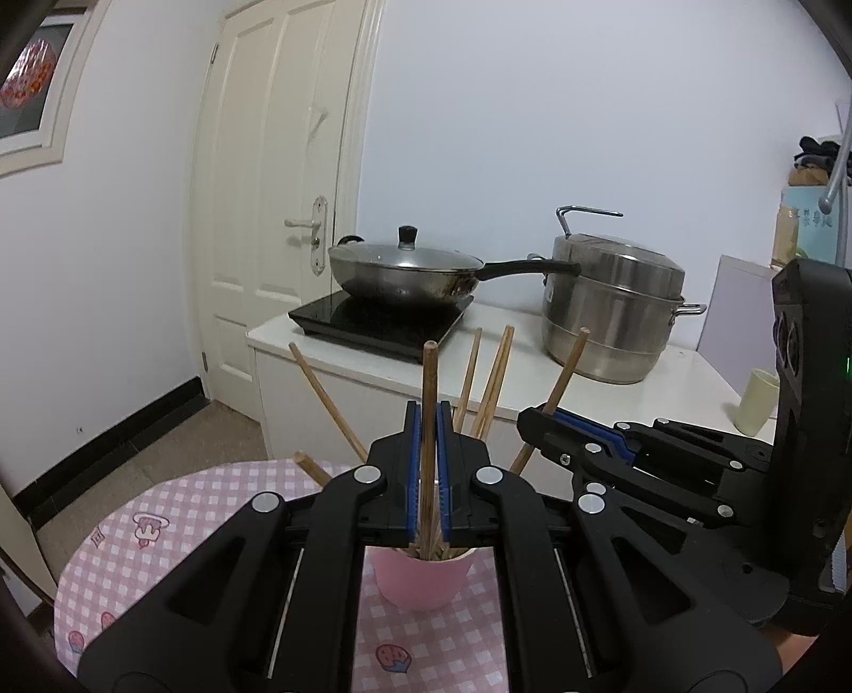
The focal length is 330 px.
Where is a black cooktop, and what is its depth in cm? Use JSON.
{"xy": [373, 319], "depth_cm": 58.1}
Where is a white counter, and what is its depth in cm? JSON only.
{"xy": [681, 383], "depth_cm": 53.7}
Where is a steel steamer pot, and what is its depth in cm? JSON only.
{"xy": [613, 308], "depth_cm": 47.3}
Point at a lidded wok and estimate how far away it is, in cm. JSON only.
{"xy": [404, 270], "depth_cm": 52.8}
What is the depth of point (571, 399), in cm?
46.3
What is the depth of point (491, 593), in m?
0.230
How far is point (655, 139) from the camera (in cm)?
60.8
